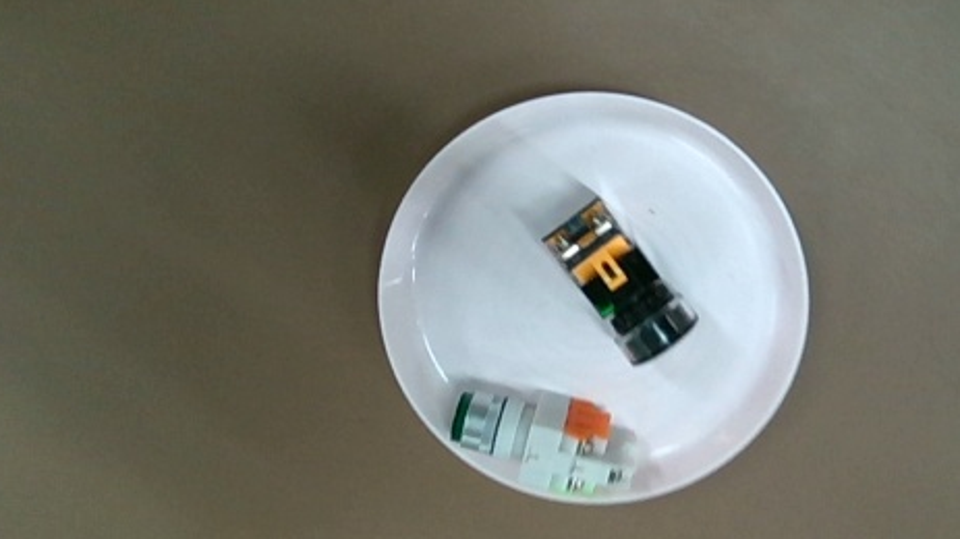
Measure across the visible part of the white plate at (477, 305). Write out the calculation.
Real span ≈ 18.3 cm
Edge pixels: (380, 298), (807, 298)
Apparent span = 807 − 380 = 427 px
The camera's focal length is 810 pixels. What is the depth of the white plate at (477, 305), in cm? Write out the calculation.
Distance = focal length × real span ÷ apparent span = 810 × 18.3 ÷ 427 = 34.7 cm
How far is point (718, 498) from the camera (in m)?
0.39
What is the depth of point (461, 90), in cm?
33.6
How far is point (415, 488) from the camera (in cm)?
39.5
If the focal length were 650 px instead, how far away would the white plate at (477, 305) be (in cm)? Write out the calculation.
Distance = focal length × real span ÷ apparent span = 650 × 18.3 ÷ 427 = 27.9 cm
